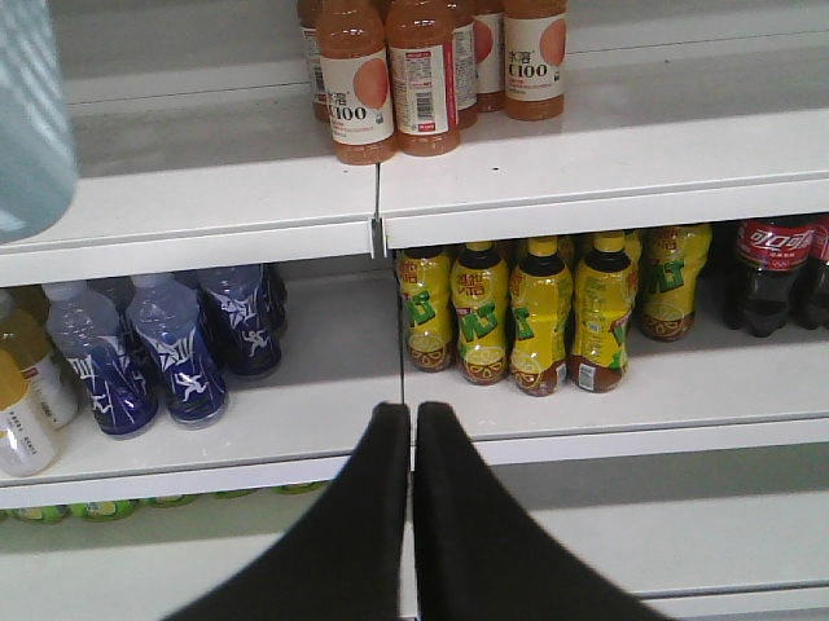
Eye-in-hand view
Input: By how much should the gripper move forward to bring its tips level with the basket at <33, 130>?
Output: 10.0 centimetres
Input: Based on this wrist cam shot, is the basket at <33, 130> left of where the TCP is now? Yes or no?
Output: Yes
